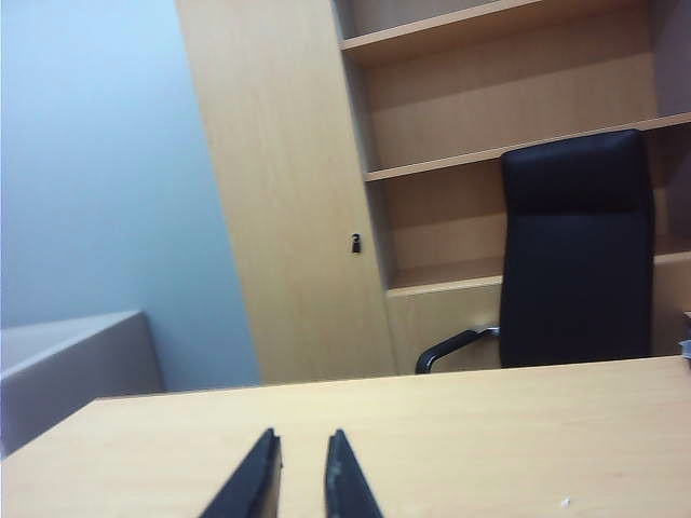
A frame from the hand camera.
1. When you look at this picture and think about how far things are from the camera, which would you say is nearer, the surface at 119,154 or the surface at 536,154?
the surface at 536,154
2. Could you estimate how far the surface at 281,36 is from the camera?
1.52 meters
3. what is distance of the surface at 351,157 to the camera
1.57 meters
